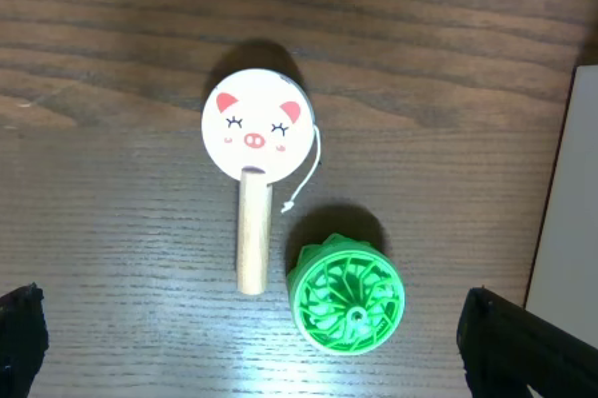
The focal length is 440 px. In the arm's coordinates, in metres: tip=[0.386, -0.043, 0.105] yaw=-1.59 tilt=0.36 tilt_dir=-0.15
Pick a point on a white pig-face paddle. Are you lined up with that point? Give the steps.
White pig-face paddle: at (259, 130)
Going straight down, the gripper lands at: (232, 203)
Offset right in the image: about 0.011 m
Offset up in the image: about 0.036 m
Image right, in the arm's axes = (cos(yaw), sin(yaw)) = (cos(-1.59), sin(-1.59)) = (-0.019, -1.000)
Image up, in the arm's axes = (-sin(yaw), cos(yaw)) = (1.000, -0.019)
Move = offset right * image right + offset up * image up = 0.011 * (-0.019, -1.000) + 0.036 * (1.000, -0.019) = (0.036, -0.012) m
Goal = tip + move = (0.386, -0.043) + (0.036, -0.012) = (0.422, -0.055) m
Distance to move = sqrt(0.036^2 + (-0.012)^2) = 0.038 m
Lined up (within 0.02 m)? 0.038 >= 0.02, so no
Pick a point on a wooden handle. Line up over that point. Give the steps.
Wooden handle: at (256, 190)
Going straight down, the gripper lands at: (232, 203)
Offset right in the image: about 0.010 m
Offset up in the image: about 0.010 m
Image right, in the arm's axes = (cos(yaw), sin(yaw)) = (cos(-1.59), sin(-1.59)) = (-0.019, -1.000)
Image up, in the arm's axes = (-sin(yaw), cos(yaw)) = (1.000, -0.019)
Move = offset right * image right + offset up * image up = 0.010 * (-0.019, -1.000) + 0.010 * (1.000, -0.019) = (0.010, -0.010) m
Goal = tip + move = (0.386, -0.043) + (0.010, -0.010) = (0.396, -0.053) m
Distance to move = sqrt(0.010^2 + (-0.010)^2) = 0.014 m
Lined up before the move (within 0.02 m)? 0.014 < 0.02, so yes
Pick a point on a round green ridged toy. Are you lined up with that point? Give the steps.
Round green ridged toy: at (345, 285)
Going straight down, the gripper lands at: (232, 203)
Offset right in the image: about 0.049 m
Offset up in the image: about -0.031 m
Image right, in the arm's axes = (cos(yaw), sin(yaw)) = (cos(-1.59), sin(-1.59)) = (-0.019, -1.000)
Image up, in the arm's axes = (-sin(yaw), cos(yaw)) = (1.000, -0.019)
Move = offset right * image right + offset up * image up = 0.049 * (-0.019, -1.000) + (-0.031) * (1.000, -0.019) = (-0.032, -0.048) m
Goal = tip + move = (0.386, -0.043) + (-0.032, -0.048) = (0.354, -0.091) m
Distance to move = sqrt((-0.032)^2 + (-0.048)^2) = 0.058 m
Lined up (within 0.02 m)? 0.058 >= 0.02, so no
